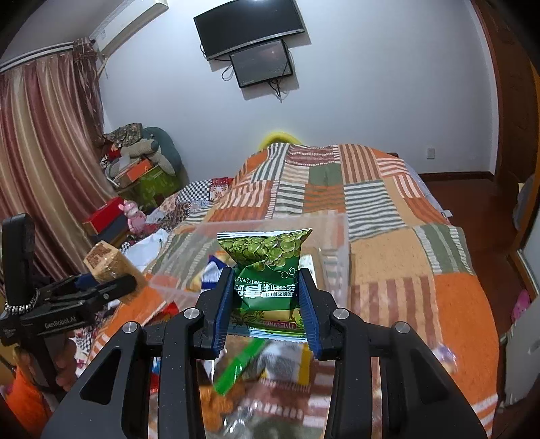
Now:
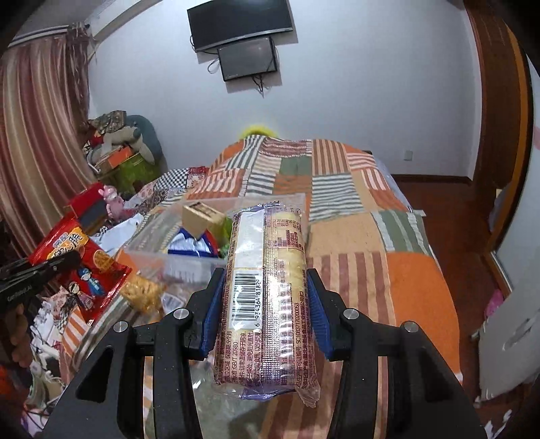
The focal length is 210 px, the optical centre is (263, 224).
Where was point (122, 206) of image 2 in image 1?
[144, 221]
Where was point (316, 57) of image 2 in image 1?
[330, 58]
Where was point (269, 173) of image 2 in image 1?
[298, 184]
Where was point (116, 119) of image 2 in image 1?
[132, 131]
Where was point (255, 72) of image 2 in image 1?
[271, 77]
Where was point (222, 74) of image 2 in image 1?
[237, 81]
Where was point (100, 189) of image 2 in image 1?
[120, 204]
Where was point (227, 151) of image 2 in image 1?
[250, 161]
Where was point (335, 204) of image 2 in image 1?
[372, 217]
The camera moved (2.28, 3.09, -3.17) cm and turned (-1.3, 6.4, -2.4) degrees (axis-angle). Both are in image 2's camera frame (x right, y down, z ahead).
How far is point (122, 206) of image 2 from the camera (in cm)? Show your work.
Same point in image 1: (144, 221)
Lens distortion: too large to triangulate
Depth by eye ≈ 101.4 cm
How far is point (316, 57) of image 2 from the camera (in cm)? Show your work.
Same point in image 1: (330, 58)
Lens distortion: too large to triangulate
Depth by eye ≈ 109.3 cm
